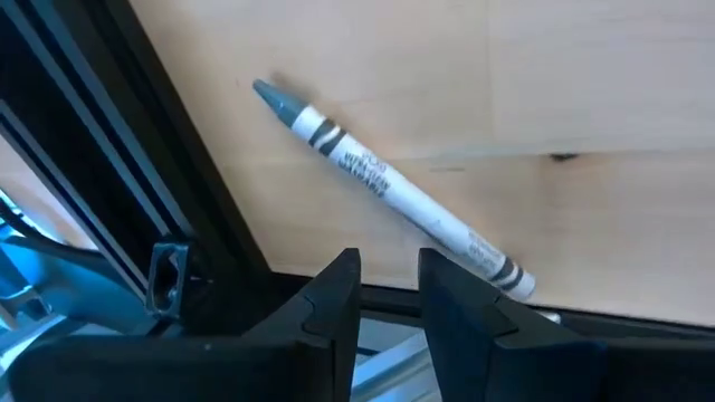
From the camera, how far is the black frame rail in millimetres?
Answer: 124
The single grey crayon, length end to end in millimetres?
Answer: 100
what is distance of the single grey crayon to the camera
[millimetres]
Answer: 102
